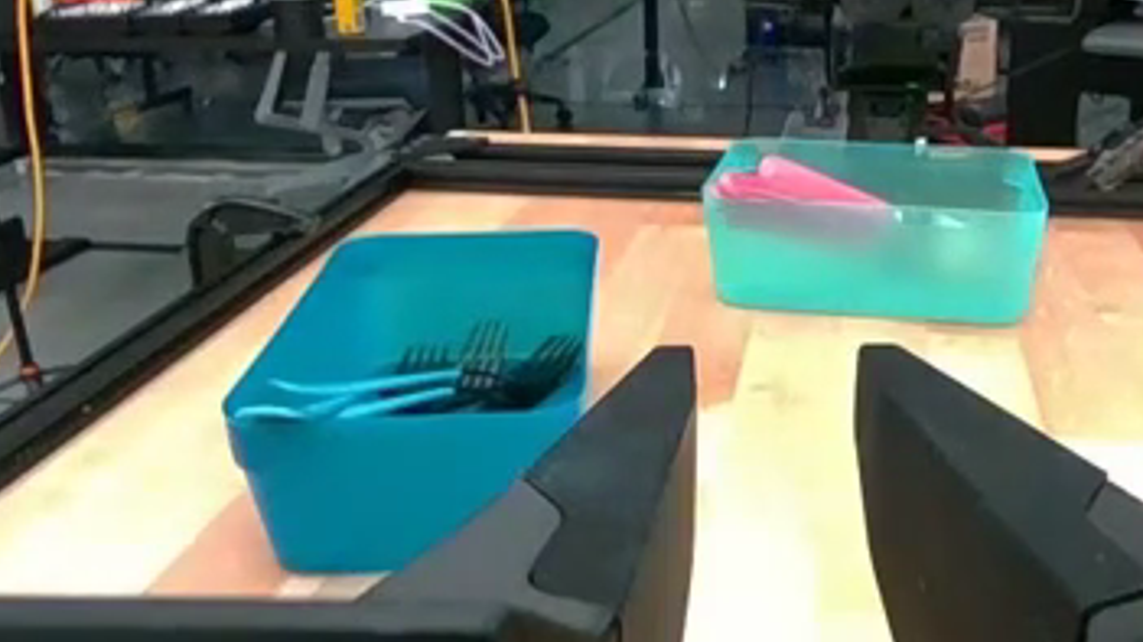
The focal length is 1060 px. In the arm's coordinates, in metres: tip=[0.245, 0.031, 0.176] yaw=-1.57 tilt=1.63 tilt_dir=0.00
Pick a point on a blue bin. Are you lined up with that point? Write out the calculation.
Blue bin: pixel (372, 487)
Spot straight below the gripper: below the picture
Error right in the picture ≈ -0.115 m
Error up in the picture ≈ 0.222 m
Picture right, in the arm's axes = (cos(yaw), sin(yaw)) = (cos(-1.57), sin(-1.57)) = (0.001, -1.000)
Picture up, in the arm's axes = (-sin(yaw), cos(yaw)) = (1.000, 0.001)
Move = error right × picture right + error up × picture up = -0.115 × (0.001, -1.000) + 0.222 × (1.000, 0.001) = (0.222, 0.115) m
Goal = tip + move = (0.245, 0.031) + (0.222, 0.115) = (0.467, 0.146) m
Length of the move = √(0.222² + 0.115²) = 0.250 m
Lined up (within 0.02 m)? 0.250 ≥ 0.02, so no
